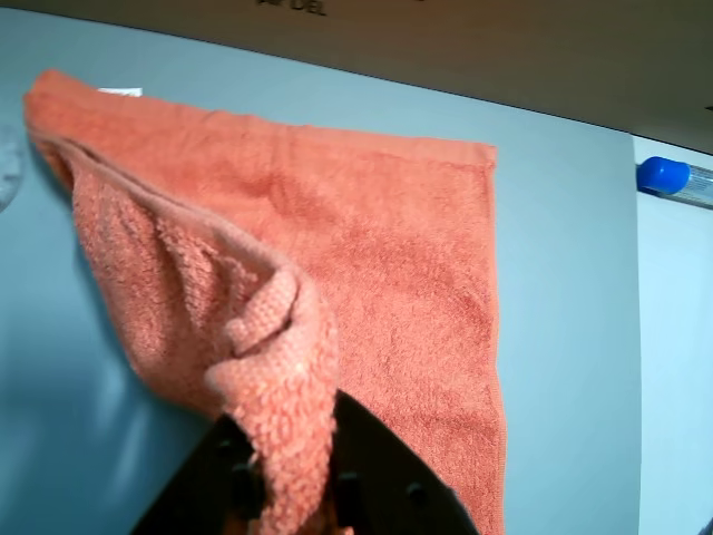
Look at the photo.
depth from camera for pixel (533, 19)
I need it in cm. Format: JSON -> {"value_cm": 23.3}
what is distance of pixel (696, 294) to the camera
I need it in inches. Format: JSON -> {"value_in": 12.2}
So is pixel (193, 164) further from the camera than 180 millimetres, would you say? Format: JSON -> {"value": true}
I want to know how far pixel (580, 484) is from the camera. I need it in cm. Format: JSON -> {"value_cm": 27.3}
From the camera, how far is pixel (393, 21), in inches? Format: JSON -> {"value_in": 9.8}
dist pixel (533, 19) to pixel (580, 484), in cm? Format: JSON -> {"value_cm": 30.8}
